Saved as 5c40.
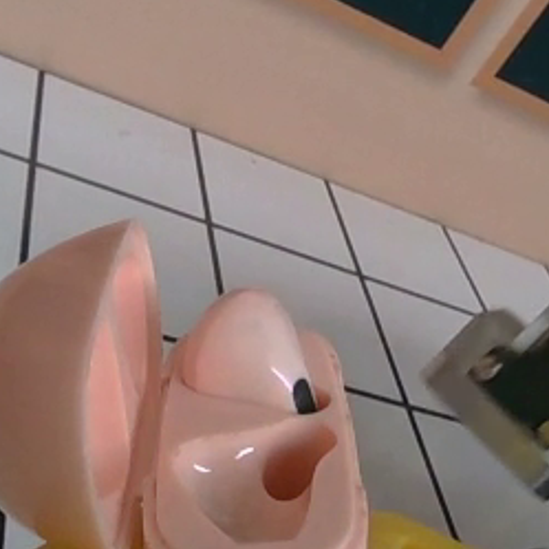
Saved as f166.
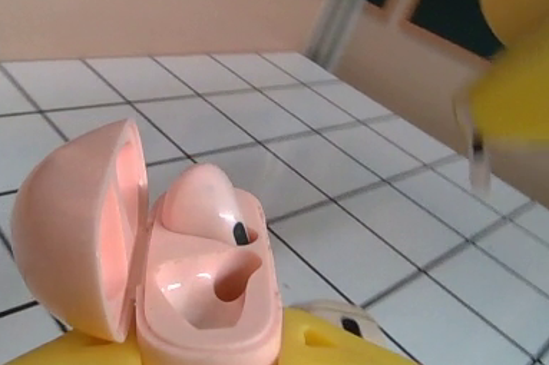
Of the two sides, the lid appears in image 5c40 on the left.
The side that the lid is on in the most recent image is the left.
